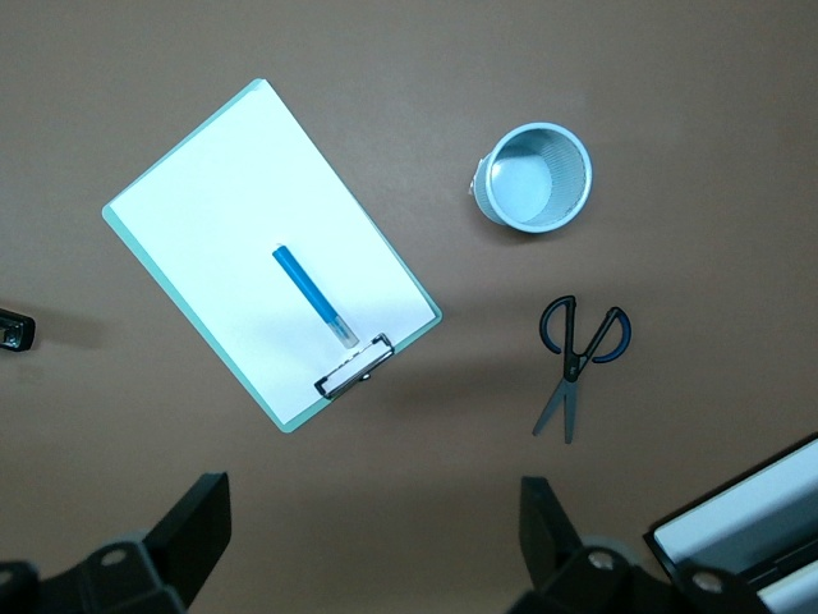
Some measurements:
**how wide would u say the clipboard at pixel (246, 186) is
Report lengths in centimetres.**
~30.8 centimetres.

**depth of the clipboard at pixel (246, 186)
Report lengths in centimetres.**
~50.9 centimetres.

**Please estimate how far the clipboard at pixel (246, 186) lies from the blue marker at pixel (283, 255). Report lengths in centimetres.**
~8.2 centimetres.

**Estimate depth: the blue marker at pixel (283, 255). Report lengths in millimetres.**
~507 millimetres.

